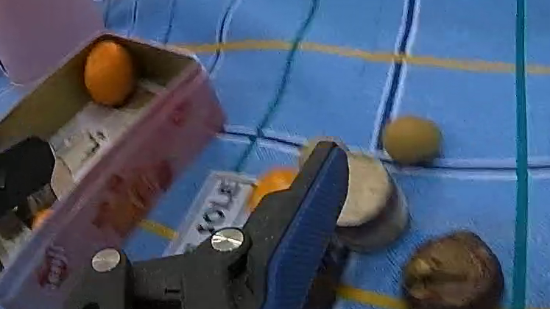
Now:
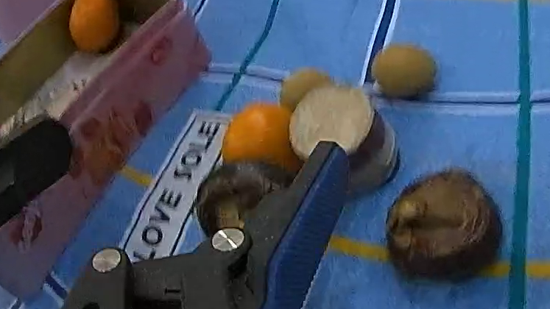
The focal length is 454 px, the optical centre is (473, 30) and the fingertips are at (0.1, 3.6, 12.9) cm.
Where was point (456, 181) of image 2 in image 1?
[463, 241]
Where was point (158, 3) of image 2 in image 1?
[177, 67]
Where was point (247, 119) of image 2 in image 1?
[268, 182]
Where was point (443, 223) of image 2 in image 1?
[452, 278]
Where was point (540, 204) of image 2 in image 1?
[537, 260]
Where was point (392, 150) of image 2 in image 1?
[403, 213]
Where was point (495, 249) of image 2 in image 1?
[498, 299]
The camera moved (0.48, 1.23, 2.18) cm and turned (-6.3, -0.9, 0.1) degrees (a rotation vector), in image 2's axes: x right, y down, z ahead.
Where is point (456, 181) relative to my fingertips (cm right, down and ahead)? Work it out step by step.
Match in image 1: (463, 241)
Lens distortion: significant, but it mostly cancels in the depth
Corrected for the turn = (463, 241) rotated by (6.3, 0.9, -0.1) degrees = (471, 183)
Shift in x = 471 - 456 = 15 px
Pixels from centre = 471 - 473 = -2 px
Depth = (focal length × move right - pixels from centre × move ahead) / shift = (454 × 0.48 - (-2) × 2.18) / 15 = (217.92 - (-4.36)) / 15 = 222.28 / 15 = 14.8 cm
Right of the camera ≈ -0.6 cm
Down from the camera ≈ 5.1 cm
Offset = (right, down, depth) - fingertips = (-0.6, 5.1, 14.8) - (0.1, 3.6, 12.9) = (-0.7, 1.5, 1.9) cm
Between the fingers? no
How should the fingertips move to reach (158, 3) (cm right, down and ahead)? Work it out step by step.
Match in image 1: (177, 67)
Lens distortion: too large to triangulate
Depth by eye ≈ 23.2 cm
Right of the camera ≈ -19.6 cm
Down from the camera ≈ -1.7 cm
Offset = (right, down, depth) - fingertips = (-19.6, -1.7, 23.2) - (0.1, 3.6, 12.9) = (-19.7, -5.3, 10.3) cm
Between the fingers? no
